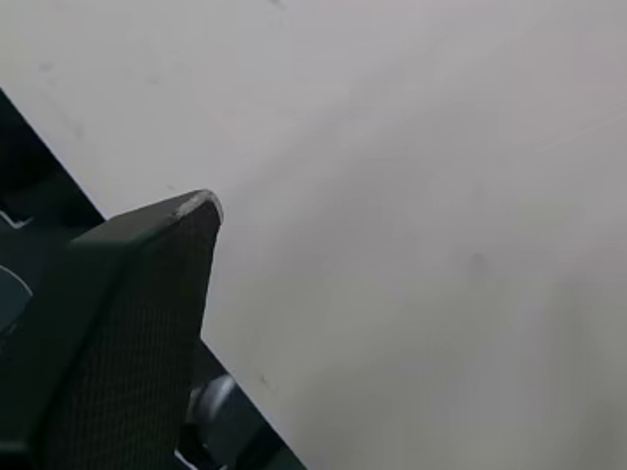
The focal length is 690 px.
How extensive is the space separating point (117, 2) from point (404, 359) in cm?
11.5

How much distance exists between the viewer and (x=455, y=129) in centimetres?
15.9

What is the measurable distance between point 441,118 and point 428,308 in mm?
46

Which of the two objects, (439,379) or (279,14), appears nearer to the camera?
(439,379)

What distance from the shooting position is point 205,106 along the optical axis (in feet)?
0.552

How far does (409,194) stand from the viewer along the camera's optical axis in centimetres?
15.6

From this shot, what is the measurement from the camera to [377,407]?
0.476 ft

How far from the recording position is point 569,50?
0.161m

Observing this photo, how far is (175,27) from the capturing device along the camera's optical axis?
0.175 m

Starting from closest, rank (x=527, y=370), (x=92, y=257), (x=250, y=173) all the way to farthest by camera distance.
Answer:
(x=92, y=257)
(x=527, y=370)
(x=250, y=173)

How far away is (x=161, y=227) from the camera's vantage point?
3.35 inches

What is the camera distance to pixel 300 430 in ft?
0.478

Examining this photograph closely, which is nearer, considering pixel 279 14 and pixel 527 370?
pixel 527 370

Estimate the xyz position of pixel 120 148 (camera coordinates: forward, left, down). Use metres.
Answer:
(0.168, 0.045, -0.021)

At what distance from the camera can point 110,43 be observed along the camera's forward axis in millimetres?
176

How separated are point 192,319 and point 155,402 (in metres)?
0.016

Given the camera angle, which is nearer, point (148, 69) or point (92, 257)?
point (92, 257)

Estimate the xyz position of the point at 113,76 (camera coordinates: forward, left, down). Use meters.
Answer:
(0.174, 0.049, -0.039)

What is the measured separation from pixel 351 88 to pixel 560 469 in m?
0.096

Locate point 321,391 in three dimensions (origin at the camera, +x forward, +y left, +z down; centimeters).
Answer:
(14.7, -0.2, 3.3)

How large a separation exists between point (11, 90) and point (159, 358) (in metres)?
0.119

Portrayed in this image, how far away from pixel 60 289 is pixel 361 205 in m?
0.093

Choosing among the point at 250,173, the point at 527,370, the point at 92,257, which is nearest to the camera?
the point at 92,257
